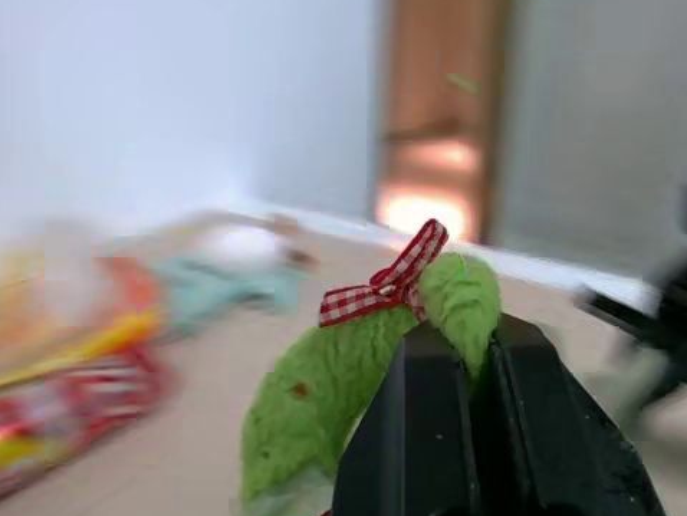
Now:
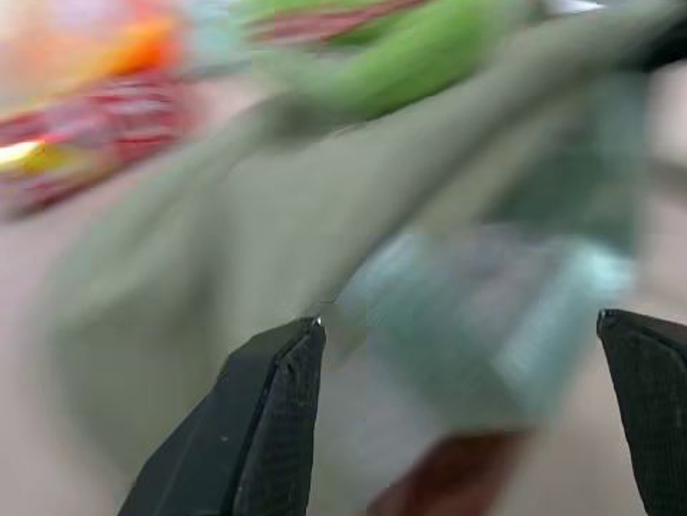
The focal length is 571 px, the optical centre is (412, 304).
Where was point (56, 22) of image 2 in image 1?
[39, 305]
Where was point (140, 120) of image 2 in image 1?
[112, 399]
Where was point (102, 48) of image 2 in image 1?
[83, 331]
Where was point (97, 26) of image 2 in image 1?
[80, 309]
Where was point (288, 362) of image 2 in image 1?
on the gripper
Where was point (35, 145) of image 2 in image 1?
out of view
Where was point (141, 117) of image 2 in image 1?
[114, 395]
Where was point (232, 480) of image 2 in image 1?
on the gripper
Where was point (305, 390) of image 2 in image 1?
on the gripper
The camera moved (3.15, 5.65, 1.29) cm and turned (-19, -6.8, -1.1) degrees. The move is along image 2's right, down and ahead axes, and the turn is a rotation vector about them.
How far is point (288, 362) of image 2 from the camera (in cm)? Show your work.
Same point in image 1: it moves with the camera, so can't triangulate
Depth by eye ≈ 8.0 cm
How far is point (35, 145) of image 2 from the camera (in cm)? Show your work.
Same point in image 1: out of view, so can't triangulate
Depth by eye ≈ 33.5 cm
